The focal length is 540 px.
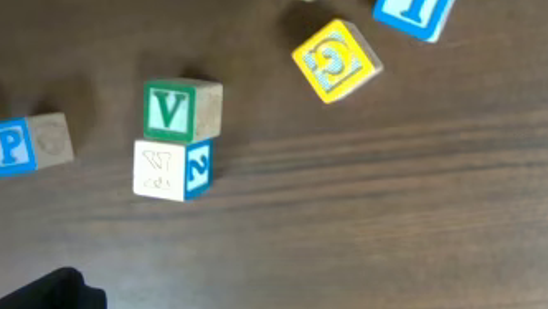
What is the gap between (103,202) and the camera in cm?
35.2

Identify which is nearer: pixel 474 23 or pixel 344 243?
pixel 474 23

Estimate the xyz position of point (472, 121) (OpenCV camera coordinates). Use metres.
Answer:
(0.102, -0.017, 0.262)

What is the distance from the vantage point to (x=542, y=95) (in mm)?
248

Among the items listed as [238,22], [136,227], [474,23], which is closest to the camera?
[474,23]

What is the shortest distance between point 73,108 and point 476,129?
241 millimetres

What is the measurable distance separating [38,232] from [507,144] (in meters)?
0.296

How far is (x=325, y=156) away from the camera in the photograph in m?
0.294

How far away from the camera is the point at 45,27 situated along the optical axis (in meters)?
0.345

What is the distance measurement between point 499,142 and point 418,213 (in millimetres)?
57

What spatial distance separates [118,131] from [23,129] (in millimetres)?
49

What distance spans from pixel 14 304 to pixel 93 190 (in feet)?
0.920

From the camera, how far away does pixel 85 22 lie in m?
0.334

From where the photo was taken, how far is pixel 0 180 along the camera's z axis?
1.240ft

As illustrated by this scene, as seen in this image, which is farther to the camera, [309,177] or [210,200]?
[210,200]

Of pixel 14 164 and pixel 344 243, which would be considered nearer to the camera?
pixel 344 243

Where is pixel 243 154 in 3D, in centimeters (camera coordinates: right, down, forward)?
(-1.6, -0.1, 31.2)

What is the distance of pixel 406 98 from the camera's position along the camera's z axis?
0.272 metres

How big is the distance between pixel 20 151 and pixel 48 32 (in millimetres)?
75

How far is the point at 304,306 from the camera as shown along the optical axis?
316 millimetres

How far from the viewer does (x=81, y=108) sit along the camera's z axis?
1.134 feet

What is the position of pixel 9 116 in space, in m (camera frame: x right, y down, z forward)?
(-0.167, -0.025, 0.367)

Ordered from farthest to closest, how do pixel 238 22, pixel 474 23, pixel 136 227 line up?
1. pixel 136 227
2. pixel 238 22
3. pixel 474 23
